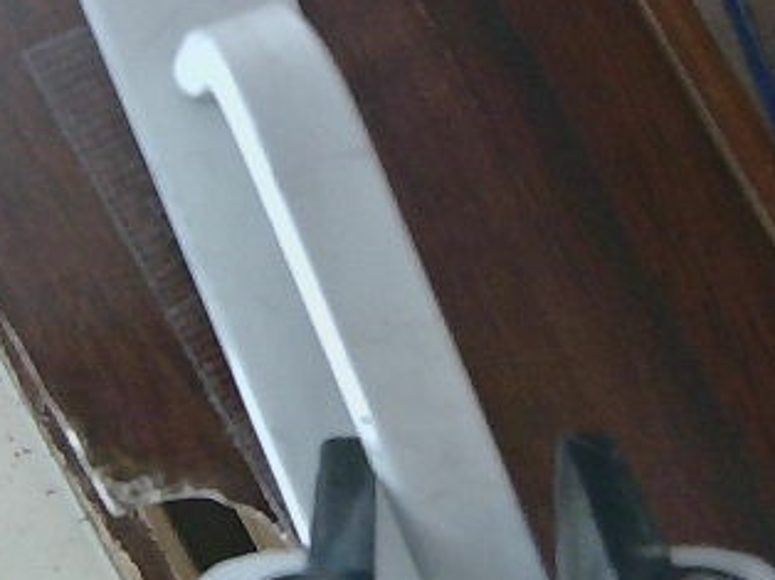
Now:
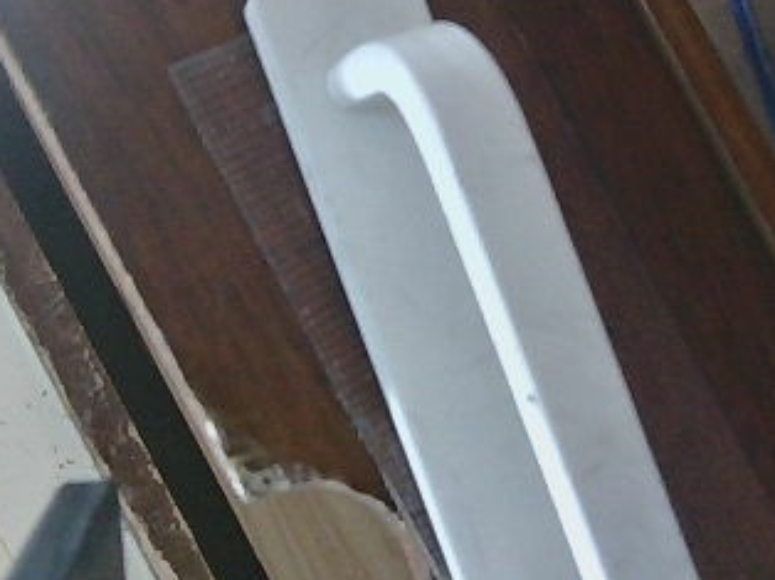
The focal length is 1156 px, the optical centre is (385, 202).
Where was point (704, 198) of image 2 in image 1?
[687, 165]
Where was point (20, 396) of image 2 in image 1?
out of view
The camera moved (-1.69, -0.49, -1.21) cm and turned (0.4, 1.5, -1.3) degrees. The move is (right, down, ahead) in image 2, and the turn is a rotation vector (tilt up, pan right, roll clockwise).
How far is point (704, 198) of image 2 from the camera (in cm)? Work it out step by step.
Match in image 1: (687, 165)
Lens distortion: small
Without the rotation = (687, 165) rotated by (-0.4, -1.5, 1.3) degrees = (655, 180)
Parallax in x = 655 - 704 = -49 px
Pixels from centre = 655 - 385 = 270 px
Depth = (focal length * move right - pixels from centre * move ahead) / parallax = (1156 * (-1.69) - 270 * (-1.21)) / (-49) = (-1953.64 - (-326.7)) / (-49) = -1626.94 / (-49) = 33.2 cm
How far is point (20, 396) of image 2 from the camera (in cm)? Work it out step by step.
Match in image 1: out of view, so can't triangulate
Depth ~ 29.2 cm
